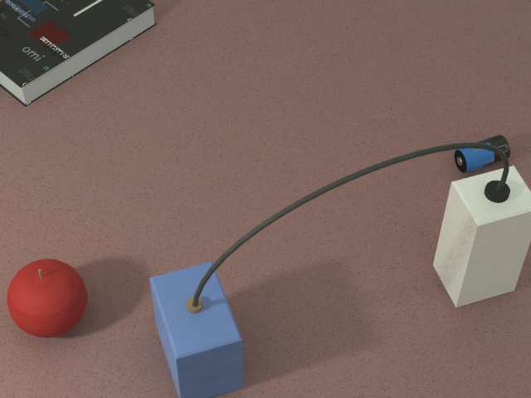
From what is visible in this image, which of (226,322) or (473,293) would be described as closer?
(226,322)

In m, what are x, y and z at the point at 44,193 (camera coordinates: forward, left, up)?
(1.021, 0.219, 0.005)

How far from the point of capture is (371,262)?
3.182 ft

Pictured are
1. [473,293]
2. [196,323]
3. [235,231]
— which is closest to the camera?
[196,323]

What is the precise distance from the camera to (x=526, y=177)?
103.8cm

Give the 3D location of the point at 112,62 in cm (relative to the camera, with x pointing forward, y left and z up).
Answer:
(114.2, 16.9, 15.1)

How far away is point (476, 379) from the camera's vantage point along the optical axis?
0.891 meters

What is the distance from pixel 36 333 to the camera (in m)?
0.886

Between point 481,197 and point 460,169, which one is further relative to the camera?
point 460,169

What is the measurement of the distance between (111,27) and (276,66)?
186 millimetres

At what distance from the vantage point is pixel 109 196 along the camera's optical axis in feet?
3.344

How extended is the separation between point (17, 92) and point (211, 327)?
0.409m

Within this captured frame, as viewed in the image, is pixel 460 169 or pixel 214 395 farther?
pixel 460 169

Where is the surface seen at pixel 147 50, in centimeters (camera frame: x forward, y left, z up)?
(115.4, 13.2, 16.6)

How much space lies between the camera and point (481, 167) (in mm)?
1035

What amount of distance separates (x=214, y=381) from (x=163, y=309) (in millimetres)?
77

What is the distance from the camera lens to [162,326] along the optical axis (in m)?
0.861

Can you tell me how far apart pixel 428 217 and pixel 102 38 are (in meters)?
0.408

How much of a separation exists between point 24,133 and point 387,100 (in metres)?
0.384

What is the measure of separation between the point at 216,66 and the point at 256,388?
1.320ft

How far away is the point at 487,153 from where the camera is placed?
102.8 centimetres

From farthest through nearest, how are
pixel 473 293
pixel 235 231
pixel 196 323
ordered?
pixel 235 231 → pixel 473 293 → pixel 196 323

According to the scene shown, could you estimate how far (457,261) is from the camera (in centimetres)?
90.5
